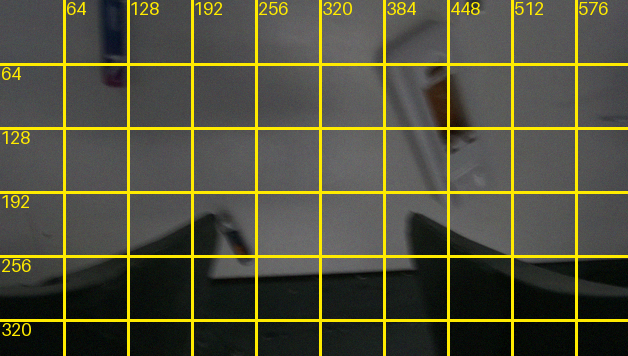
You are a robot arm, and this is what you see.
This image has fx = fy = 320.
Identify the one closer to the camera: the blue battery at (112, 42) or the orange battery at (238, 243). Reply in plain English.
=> The nearer one is the blue battery.
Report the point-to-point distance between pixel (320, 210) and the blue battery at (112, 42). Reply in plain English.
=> About 15.8cm, straight-line.
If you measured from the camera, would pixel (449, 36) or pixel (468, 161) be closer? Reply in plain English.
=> Pretty sure it's pixel (449, 36).
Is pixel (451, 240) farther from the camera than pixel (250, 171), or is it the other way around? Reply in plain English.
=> Farther: pixel (250, 171)
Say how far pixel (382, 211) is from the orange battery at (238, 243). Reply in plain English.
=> Approximately 11.0cm.
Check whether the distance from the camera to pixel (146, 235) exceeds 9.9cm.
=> yes
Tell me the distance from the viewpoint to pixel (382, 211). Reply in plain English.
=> Roughly 24.8cm from the viewpoint.
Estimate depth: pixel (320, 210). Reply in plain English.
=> Pixel (320, 210) sits about 23.5cm away.
